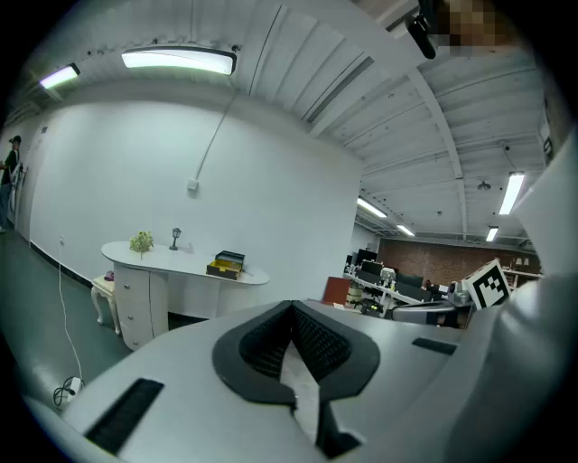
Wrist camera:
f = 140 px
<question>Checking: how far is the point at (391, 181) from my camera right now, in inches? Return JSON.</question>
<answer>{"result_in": 84.9}</answer>
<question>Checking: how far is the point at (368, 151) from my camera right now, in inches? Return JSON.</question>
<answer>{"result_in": 67.3}</answer>
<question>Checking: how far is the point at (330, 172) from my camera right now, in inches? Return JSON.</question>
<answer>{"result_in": 65.1}</answer>
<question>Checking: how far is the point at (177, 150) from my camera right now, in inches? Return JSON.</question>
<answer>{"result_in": 38.0}</answer>
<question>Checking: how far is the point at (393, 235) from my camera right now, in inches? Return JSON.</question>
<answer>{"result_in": 194.4}</answer>
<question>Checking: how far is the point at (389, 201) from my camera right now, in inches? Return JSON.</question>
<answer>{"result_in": 115.0}</answer>
